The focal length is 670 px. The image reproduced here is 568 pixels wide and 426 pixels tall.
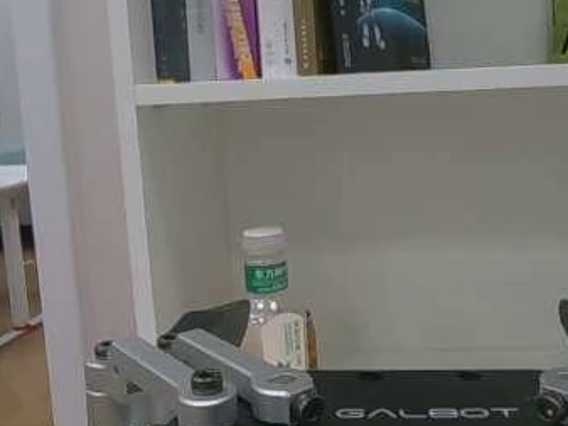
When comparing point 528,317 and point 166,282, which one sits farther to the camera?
point 528,317

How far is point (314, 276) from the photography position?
33.66 inches

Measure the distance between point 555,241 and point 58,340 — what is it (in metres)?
0.603

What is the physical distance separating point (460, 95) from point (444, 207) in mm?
140

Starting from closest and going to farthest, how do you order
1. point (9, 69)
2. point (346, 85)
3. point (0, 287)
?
point (346, 85) < point (0, 287) < point (9, 69)

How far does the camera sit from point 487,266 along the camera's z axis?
80.5 centimetres

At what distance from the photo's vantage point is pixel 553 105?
2.464 ft

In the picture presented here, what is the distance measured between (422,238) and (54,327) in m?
0.445

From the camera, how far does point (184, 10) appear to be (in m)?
0.656

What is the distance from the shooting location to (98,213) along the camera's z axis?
903 mm

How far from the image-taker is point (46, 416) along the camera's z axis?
7.022 feet

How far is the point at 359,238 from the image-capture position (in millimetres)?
833

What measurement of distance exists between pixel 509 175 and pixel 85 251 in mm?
557

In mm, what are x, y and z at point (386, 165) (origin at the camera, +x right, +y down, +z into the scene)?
(127, -58, 808)

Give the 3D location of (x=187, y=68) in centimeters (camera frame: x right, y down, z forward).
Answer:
(-9.4, -14.4, 66.8)

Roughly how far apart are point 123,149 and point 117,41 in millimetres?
95

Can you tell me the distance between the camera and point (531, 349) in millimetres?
809

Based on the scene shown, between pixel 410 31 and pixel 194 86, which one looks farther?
pixel 410 31

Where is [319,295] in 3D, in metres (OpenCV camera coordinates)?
(0.047, 0.105, 0.858)

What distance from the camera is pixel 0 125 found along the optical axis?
17.710ft

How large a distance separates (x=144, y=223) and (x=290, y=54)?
203 mm

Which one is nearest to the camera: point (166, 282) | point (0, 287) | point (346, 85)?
point (346, 85)

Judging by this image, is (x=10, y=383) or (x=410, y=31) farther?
(x=10, y=383)
